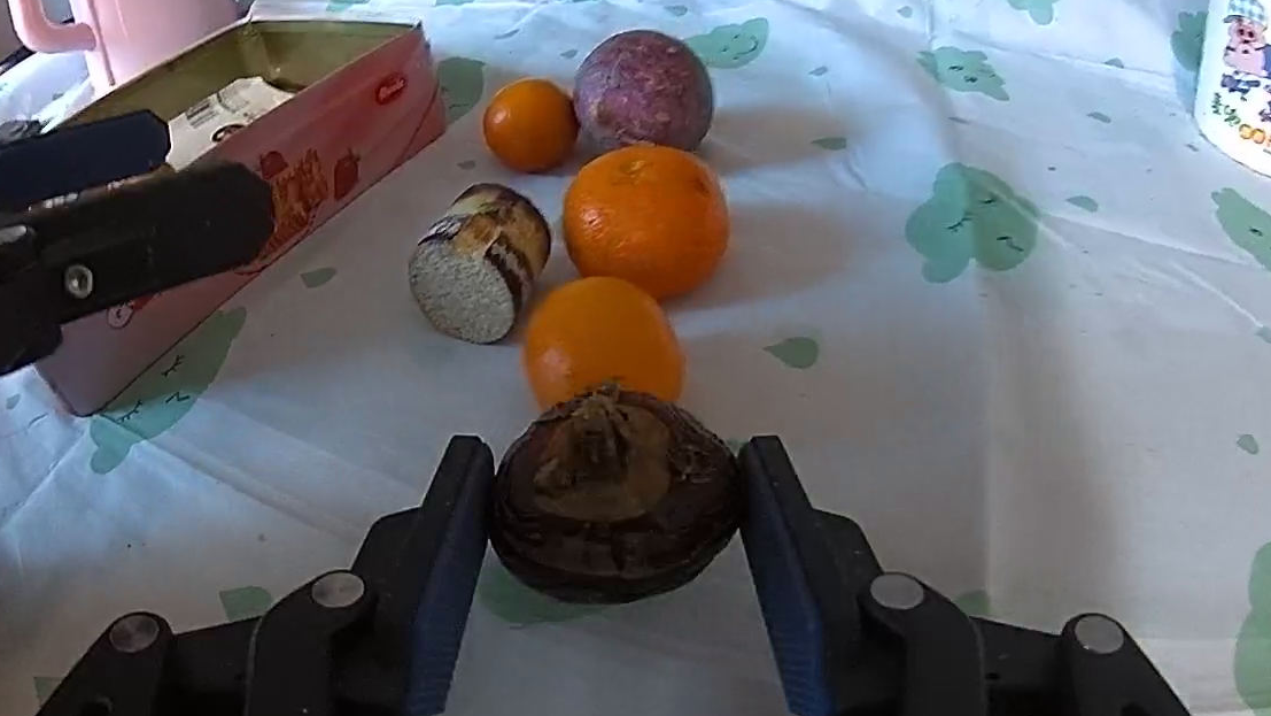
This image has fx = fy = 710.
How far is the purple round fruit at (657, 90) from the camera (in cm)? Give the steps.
Physical size ≈ 5.0 cm
Opposite edges: (569, 96), (712, 87)
Size in pixels = √((712 - 569)² + (96 - 87)²) = 143 px
Depth = focal length · physical size / size in pixels = 710 · 5.0 / 143 = 24.8 cm
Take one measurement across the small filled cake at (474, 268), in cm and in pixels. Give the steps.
Physical size ≈ 4.4 cm
Opposite edges: (446, 334), (509, 189)
Size in pixels = √((509 - 446)² + (334 - 189)²) = 158 px
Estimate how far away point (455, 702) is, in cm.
11.3
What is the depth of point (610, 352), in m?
0.150
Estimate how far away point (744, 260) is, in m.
0.211
